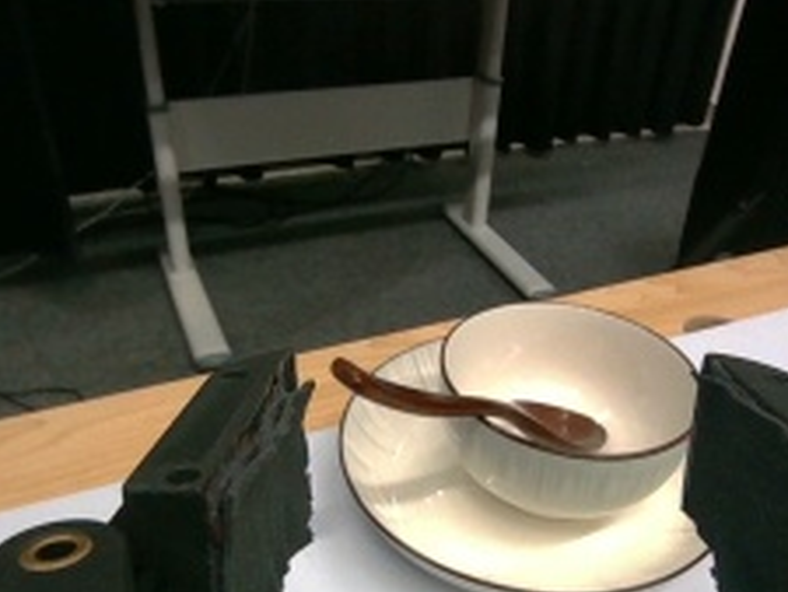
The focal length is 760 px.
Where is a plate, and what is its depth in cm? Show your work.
Pixel: (527, 558)
Edges: (348, 481), (697, 558)
Size in pixels = √((697 - 348)² + (558 - 481)²) = 357 px
True size ≈ 14.8 cm
Depth = focal length × true size / size in pixels = 760 × 14.8 / 357 = 31.5 cm
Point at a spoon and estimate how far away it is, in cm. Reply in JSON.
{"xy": [527, 418], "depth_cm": 31.7}
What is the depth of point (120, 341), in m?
1.55
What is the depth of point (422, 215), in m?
2.09
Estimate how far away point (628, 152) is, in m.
2.56
